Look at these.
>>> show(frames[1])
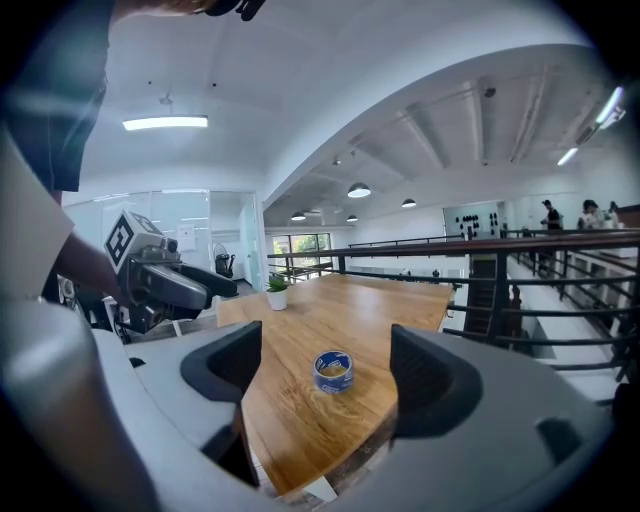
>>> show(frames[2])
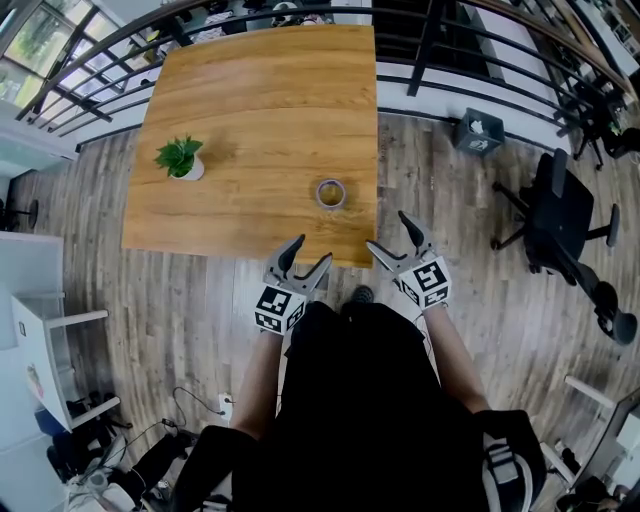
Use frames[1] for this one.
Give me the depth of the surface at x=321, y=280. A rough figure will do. 119 cm.
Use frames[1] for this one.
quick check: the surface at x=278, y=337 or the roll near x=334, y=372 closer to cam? Should be the roll near x=334, y=372.
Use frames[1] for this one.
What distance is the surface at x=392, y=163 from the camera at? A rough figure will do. 429 cm, roughly.
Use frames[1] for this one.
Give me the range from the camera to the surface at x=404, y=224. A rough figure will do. The camera is 598 cm from the surface at x=404, y=224.
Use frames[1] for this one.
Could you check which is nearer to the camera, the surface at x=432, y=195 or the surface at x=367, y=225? I'd say the surface at x=432, y=195.
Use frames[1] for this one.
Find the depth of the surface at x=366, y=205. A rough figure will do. Maybe 699 cm.
